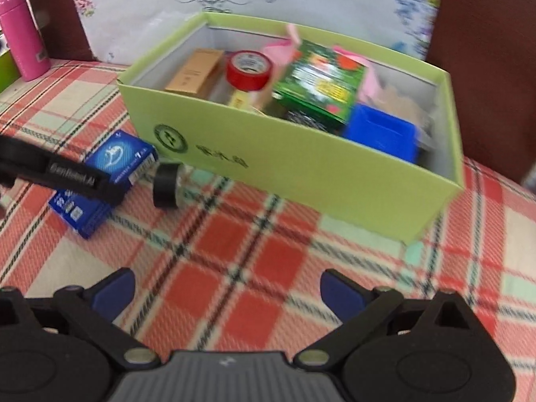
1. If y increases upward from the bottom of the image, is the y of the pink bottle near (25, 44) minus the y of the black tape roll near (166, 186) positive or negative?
Positive.
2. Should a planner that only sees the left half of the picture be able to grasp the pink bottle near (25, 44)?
Yes.
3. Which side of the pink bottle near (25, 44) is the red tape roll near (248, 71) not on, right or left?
Left.
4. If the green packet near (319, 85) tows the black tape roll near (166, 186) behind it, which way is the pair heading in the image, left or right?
Right.
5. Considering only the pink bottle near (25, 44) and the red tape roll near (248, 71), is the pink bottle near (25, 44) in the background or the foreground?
The background.
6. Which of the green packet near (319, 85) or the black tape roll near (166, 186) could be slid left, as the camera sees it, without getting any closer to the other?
The black tape roll.
